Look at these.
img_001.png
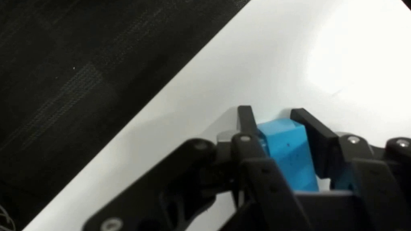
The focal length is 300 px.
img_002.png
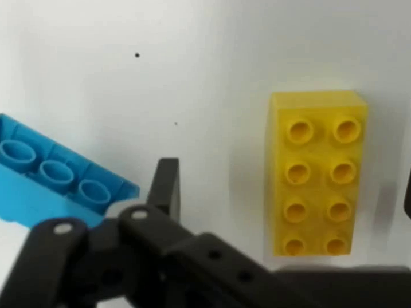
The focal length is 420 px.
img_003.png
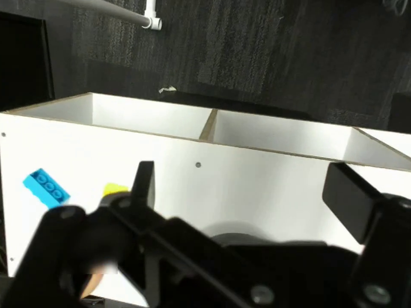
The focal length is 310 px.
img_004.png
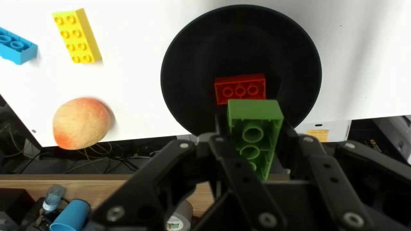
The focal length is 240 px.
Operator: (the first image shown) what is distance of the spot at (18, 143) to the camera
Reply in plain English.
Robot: The depth at the spot at (18, 143) is 1.122m.
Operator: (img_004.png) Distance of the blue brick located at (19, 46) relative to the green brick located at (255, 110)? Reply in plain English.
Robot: The Euclidean distance from the green brick located at (255, 110) to the blue brick located at (19, 46) measures 0.341m.
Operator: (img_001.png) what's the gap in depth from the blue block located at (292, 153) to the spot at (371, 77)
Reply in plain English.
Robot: Measured from the camera, the spot at (371, 77) sits behind the blue block located at (292, 153) by 0.023m.
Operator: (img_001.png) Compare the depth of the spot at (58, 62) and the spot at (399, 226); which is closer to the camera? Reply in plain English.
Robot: Measured from the camera, the closer of the spot at (58, 62) and the spot at (399, 226) is the spot at (399, 226).
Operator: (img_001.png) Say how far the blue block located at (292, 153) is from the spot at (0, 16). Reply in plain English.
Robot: Going straight from the blue block located at (292, 153) to the spot at (0, 16) covers 1.257m.
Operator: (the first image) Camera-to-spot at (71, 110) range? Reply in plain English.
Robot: The distance from the camera to the spot at (71, 110) is 1.073m.
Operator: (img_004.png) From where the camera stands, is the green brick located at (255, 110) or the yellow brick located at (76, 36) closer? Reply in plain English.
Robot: The nearer to the camera, of the green brick located at (255, 110) and the yellow brick located at (76, 36), is the green brick.
